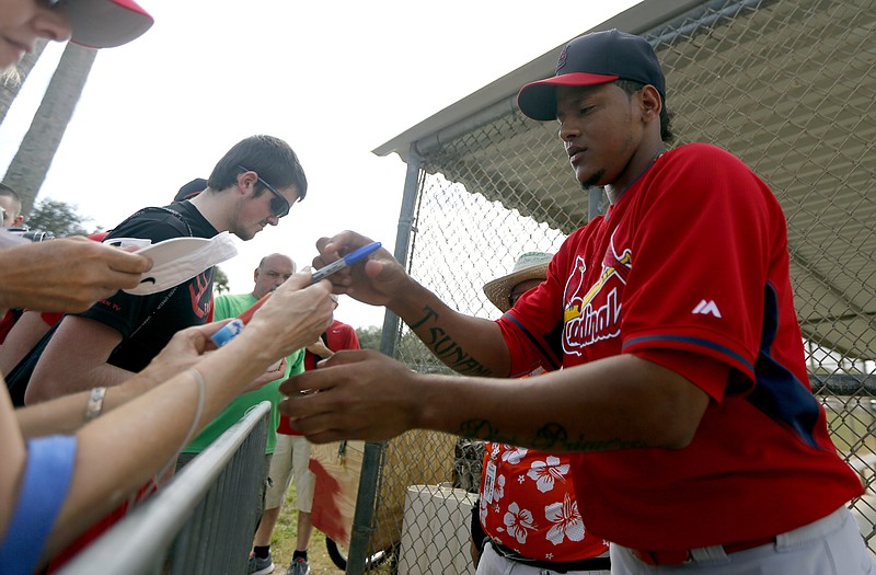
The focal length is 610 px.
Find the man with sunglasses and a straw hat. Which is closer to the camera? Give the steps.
Man with sunglasses: pixel (179, 306), depth ≈ 119.2 cm
Straw hat: pixel (516, 277), depth ≈ 171.7 cm
Compare the depths: 119.2 < 171.7
Closer: man with sunglasses
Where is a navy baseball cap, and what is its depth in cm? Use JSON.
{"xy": [594, 69], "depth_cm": 98.1}
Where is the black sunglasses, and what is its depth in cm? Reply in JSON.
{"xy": [277, 198], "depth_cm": 151.7}
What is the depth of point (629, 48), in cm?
98.3
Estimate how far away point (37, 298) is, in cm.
78.3
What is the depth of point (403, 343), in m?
2.016
